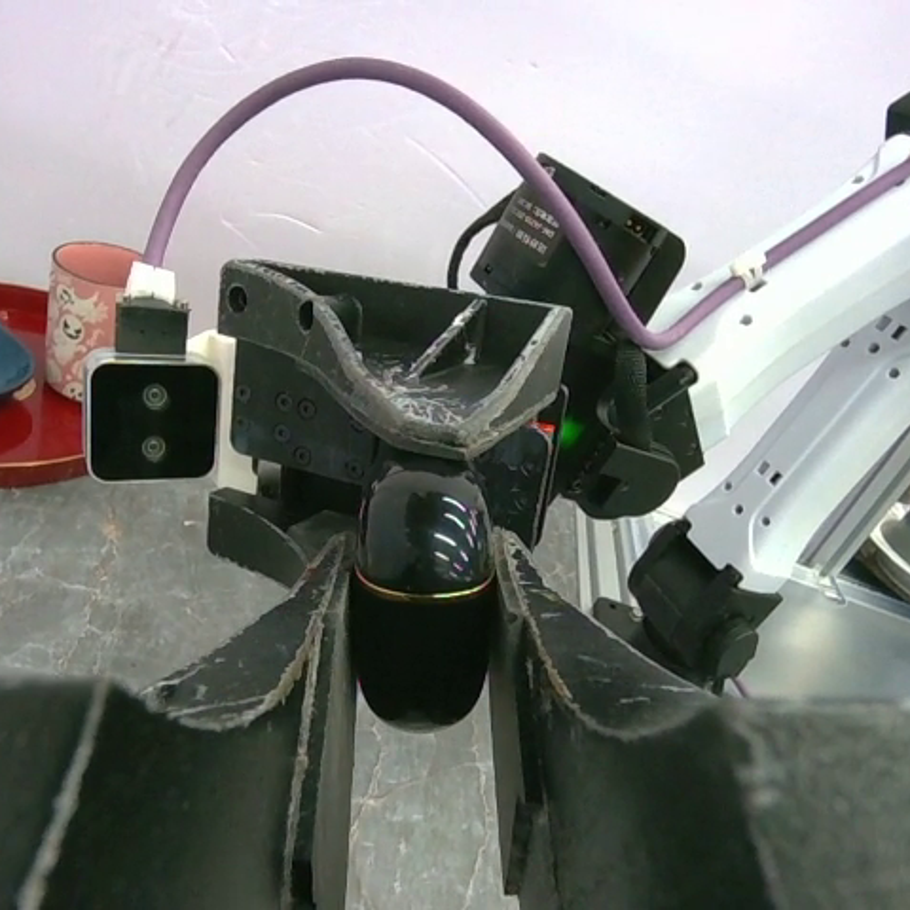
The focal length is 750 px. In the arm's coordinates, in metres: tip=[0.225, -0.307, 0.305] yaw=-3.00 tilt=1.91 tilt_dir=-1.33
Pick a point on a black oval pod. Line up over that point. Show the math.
Black oval pod: at (423, 596)
Going straight down, the gripper lands at: (429, 549)
Gap right in the image ~ -0.005 m
Gap up in the image ~ -0.034 m
Image right, in the arm's axes = (cos(yaw), sin(yaw)) = (cos(-3.00), sin(-3.00)) = (-0.990, -0.141)
Image up, in the arm's axes = (-sin(yaw), cos(yaw)) = (0.141, -0.990)
Move = gap right * image right + gap up * image up = -0.005 * (-0.990, -0.141) + (-0.034) * (0.141, -0.990) = (0.000, 0.034) m
New position = tip + move = (0.225, -0.307) + (0.000, 0.034) = (0.225, -0.273) m
Distance to move = sqrt(0.000**2 + 0.034**2) = 0.034 m
Lined up before the move (within 0.02 m)? 0.034 >= 0.02, so no
